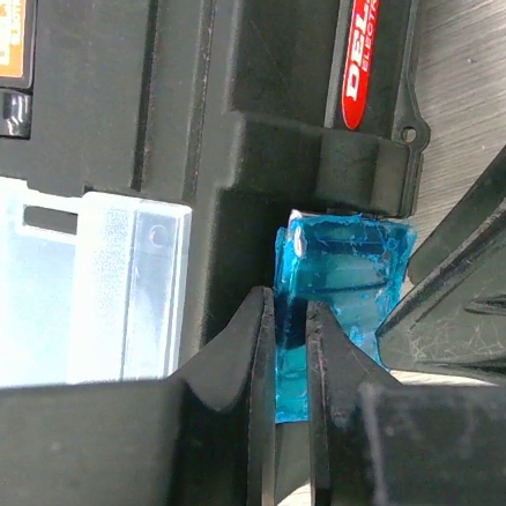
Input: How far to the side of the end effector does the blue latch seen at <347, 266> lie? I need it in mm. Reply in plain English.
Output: The left/right displacement of the blue latch seen at <347, 266> relative to the tool tip is 17 mm to the right.
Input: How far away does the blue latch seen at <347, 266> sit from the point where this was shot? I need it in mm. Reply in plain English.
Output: The estimated depth of the blue latch seen at <347, 266> from the camera is 153 mm.
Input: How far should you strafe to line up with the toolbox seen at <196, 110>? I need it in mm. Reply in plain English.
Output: I need to move sideways to line up with the toolbox seen at <196, 110>, and the move is 25 mm to the left.
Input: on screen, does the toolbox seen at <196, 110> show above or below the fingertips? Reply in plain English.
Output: The toolbox seen at <196, 110> appears above the fingertips in the shot.
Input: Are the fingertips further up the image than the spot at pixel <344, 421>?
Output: Yes.
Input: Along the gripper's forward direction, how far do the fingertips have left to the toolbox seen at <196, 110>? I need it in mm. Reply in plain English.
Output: The forward offset of the toolbox seen at <196, 110> from the gripper's fingertips along the approach axis is 31 mm.
